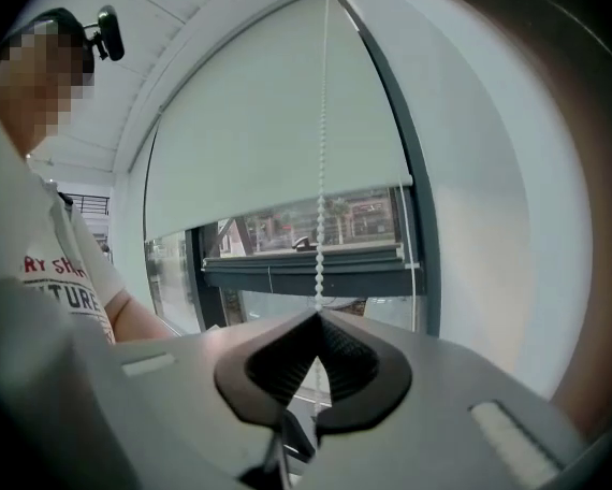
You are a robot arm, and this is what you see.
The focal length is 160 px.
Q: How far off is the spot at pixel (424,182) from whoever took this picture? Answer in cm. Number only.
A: 27.4
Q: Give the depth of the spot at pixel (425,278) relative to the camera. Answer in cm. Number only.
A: 30.3
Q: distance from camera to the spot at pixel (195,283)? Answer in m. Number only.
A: 0.674
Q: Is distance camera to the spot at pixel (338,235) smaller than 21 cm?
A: No.
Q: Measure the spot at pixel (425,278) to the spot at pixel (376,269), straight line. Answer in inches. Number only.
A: 4.6
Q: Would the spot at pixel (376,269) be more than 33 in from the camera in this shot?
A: No.
